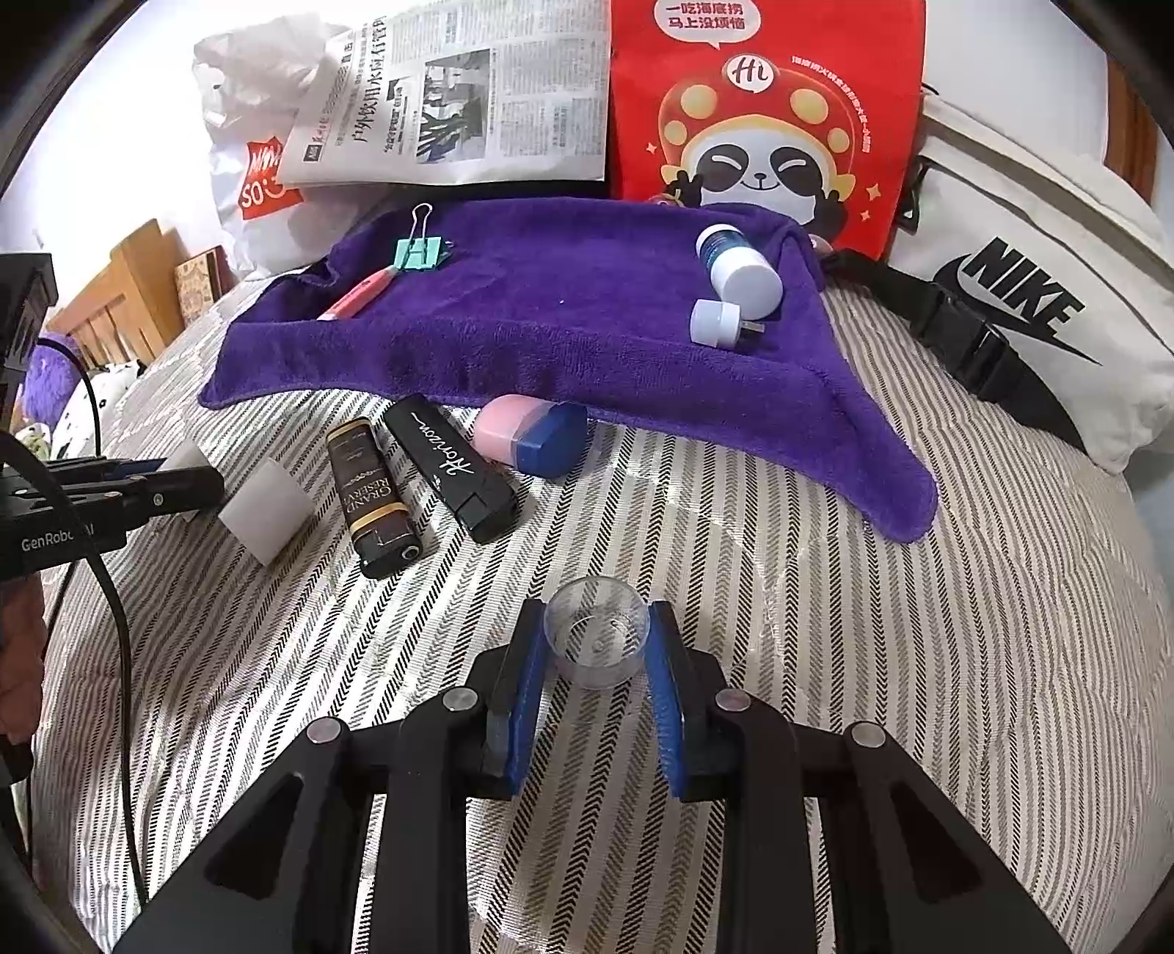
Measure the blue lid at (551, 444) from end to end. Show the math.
Actual size: about 2.4 cm
Edge pixels: (551, 409), (551, 477)
Size in the image = 477 - 409 = 68 px
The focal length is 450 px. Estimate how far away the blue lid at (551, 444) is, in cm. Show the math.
Distance from the camera = focal length * actual size / size in the image = 450 * 2.4 / 68 = 15.9 cm
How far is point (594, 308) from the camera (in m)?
0.232
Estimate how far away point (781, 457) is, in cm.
16.1
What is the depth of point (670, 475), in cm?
16.1
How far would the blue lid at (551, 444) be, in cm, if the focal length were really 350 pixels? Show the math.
Distance from the camera = focal length * actual size / size in the image = 350 * 2.4 / 68 = 12.4 cm
